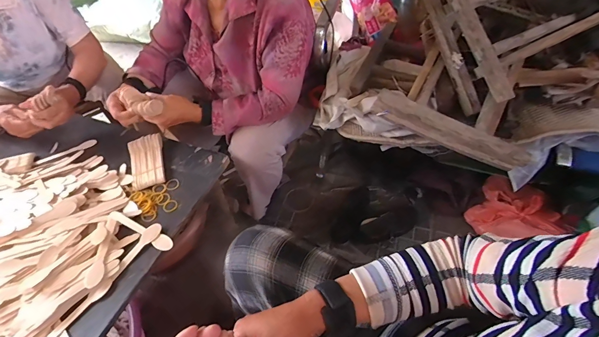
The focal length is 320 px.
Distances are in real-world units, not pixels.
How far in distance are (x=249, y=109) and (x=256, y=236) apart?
1.185ft

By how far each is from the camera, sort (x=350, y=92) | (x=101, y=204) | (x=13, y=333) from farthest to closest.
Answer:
(x=350, y=92) > (x=101, y=204) > (x=13, y=333)

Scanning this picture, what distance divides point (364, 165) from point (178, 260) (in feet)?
2.405

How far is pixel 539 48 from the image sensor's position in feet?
2.353

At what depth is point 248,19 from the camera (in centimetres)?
75.4

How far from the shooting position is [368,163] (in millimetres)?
1191

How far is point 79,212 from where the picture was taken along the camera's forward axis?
26.70 inches

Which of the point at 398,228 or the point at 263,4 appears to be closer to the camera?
the point at 263,4

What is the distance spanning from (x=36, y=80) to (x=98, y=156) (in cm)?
47.3

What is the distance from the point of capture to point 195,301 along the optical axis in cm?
97.5

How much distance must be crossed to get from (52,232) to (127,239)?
0.150m

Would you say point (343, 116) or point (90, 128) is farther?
point (90, 128)

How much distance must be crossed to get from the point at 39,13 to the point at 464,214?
140.1cm

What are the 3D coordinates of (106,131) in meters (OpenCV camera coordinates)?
(-0.535, -0.102, 0.886)

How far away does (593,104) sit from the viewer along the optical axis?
71.1 centimetres

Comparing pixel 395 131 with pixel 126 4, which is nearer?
pixel 395 131

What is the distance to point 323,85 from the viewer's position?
35.09 inches

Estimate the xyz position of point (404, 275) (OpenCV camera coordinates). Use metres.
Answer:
(0.120, 0.122, 0.365)

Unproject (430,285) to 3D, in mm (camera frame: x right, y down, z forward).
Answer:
(148, 132, 361)

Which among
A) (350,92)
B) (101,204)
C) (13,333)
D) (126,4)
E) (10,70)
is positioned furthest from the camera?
(126,4)

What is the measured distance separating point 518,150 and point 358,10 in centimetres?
68.6

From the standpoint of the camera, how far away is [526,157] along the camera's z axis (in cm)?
59.9

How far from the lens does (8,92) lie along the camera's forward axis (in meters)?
1.048
